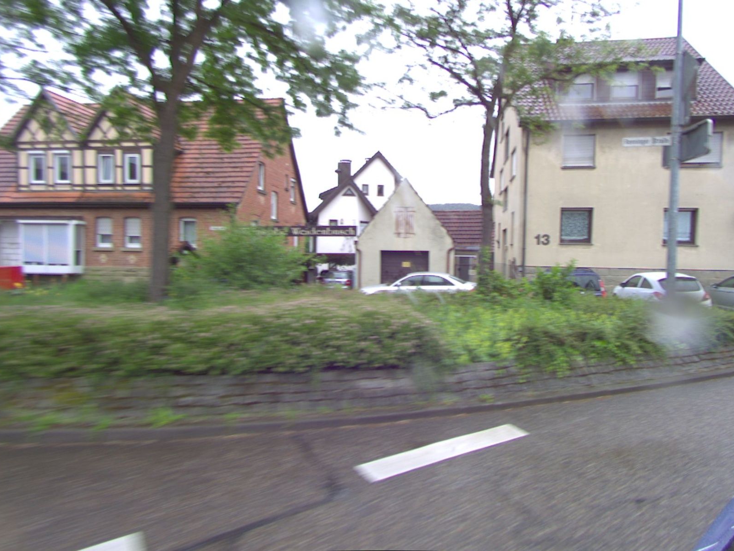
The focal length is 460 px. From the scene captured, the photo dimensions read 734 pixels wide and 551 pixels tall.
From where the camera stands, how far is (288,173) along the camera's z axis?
2611cm

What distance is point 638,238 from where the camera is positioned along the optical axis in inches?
670

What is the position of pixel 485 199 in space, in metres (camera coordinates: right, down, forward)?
(2.29, -1.41, 8.65)

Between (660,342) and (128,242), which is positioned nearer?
(660,342)

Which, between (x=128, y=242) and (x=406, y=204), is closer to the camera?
(x=406, y=204)

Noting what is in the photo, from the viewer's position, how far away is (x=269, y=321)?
438 centimetres

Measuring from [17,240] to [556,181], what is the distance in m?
24.4

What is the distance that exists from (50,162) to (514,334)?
23883 mm

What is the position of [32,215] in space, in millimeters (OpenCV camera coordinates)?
(-15537, -2704, 21837)

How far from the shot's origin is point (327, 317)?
460 cm

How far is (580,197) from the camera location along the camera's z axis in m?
17.4

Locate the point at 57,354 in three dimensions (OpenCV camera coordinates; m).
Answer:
(-2.80, 0.69, 4.25)

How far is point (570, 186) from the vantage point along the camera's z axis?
17398 mm

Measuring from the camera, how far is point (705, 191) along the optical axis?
16.5 metres

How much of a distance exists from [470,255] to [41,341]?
25.5 meters

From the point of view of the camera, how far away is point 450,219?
100ft

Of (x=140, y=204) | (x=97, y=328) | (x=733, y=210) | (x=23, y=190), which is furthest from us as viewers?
(x=23, y=190)

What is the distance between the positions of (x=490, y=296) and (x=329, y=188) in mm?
34762

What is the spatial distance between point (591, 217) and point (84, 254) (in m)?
22.1

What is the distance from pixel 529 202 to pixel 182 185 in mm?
15044

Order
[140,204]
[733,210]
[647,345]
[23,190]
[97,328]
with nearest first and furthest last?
[97,328]
[647,345]
[733,210]
[140,204]
[23,190]

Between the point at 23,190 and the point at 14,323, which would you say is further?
the point at 23,190

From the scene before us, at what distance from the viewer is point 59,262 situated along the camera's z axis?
68.6 ft
